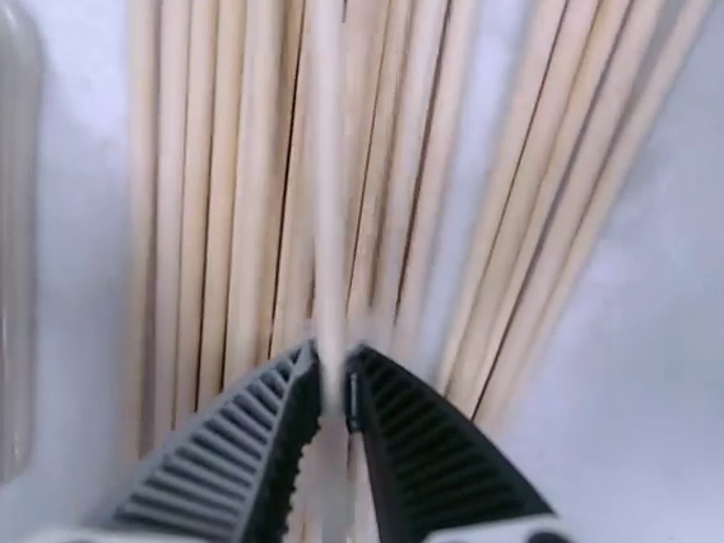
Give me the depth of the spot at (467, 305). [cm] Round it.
around 14 centimeters
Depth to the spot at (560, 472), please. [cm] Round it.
around 17 centimeters
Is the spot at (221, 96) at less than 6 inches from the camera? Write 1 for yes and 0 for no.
1
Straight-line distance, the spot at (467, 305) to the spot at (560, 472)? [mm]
around 61 millimeters
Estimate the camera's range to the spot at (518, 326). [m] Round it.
around 0.15 meters
